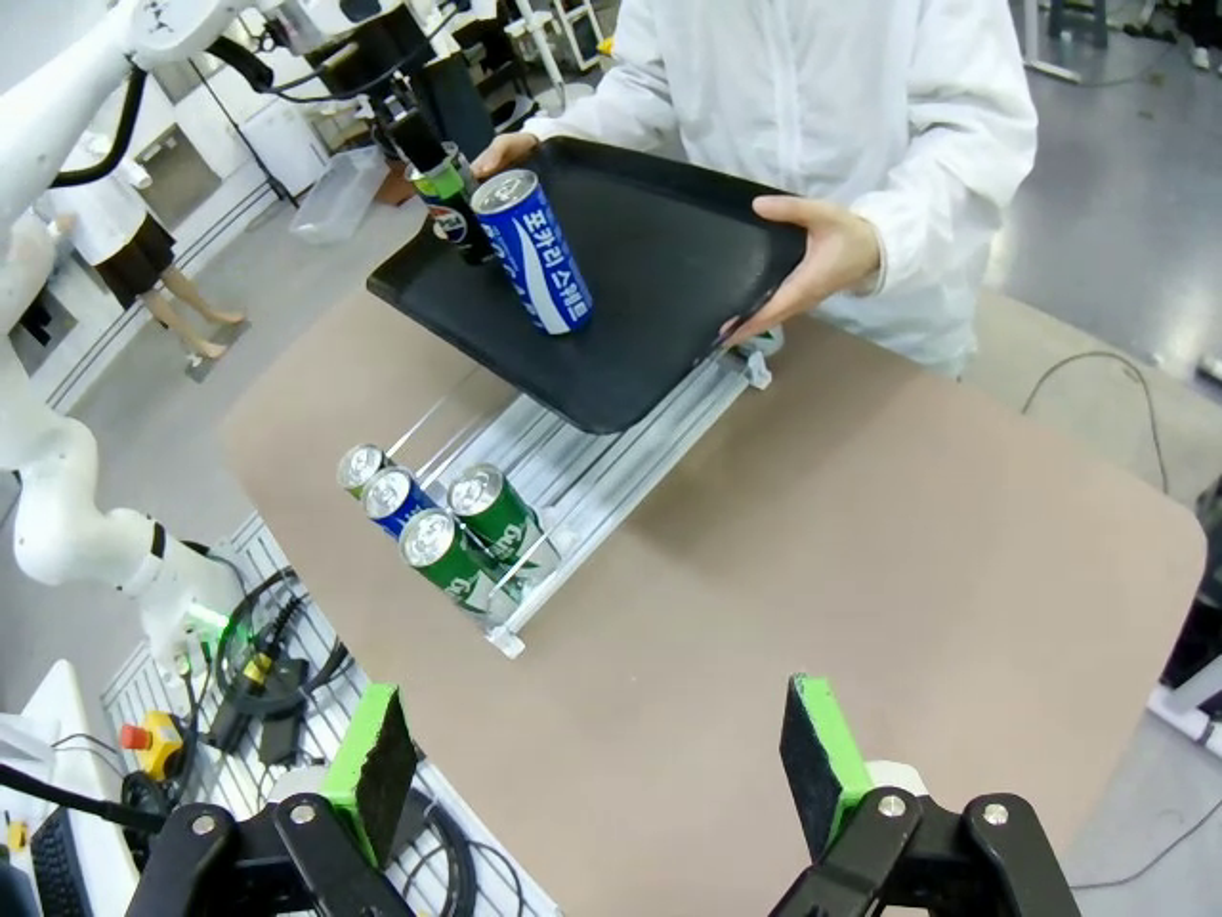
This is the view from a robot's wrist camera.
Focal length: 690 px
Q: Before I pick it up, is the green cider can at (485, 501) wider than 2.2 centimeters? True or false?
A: true
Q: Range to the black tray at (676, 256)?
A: about 58.1 centimeters
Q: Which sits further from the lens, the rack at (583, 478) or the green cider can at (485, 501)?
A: the rack
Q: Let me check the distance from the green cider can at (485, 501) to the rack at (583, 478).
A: about 17.3 centimeters
